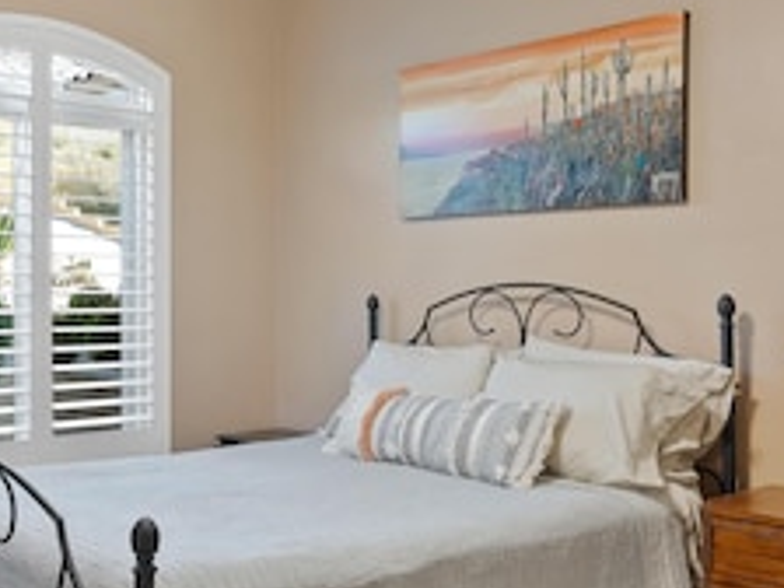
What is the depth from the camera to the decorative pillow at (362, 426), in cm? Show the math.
Edge pixels: (323, 449), (409, 389)
True size across the line of sight ~ 37.2 cm
Size in pixels = sqrt((409 - 323)**2 + (449 - 389)**2) = 105 px
Focal length ~ 1110 px
Depth = focal length * true size / size in pixels = 1110 * 37.2 / 105 = 393.3 cm
